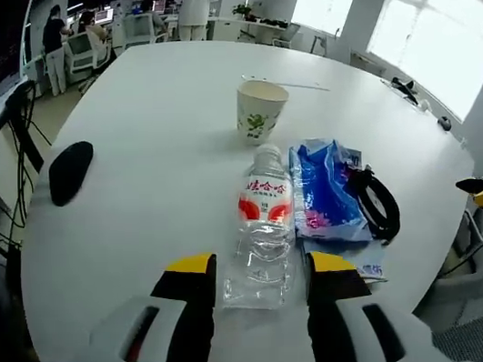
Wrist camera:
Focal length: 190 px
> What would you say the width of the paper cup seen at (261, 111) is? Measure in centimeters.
about 6.0 cm
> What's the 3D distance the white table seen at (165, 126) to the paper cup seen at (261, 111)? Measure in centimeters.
about 15.9 cm
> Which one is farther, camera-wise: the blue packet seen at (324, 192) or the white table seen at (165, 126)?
the white table
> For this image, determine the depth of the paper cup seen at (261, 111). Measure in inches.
about 9.5 in
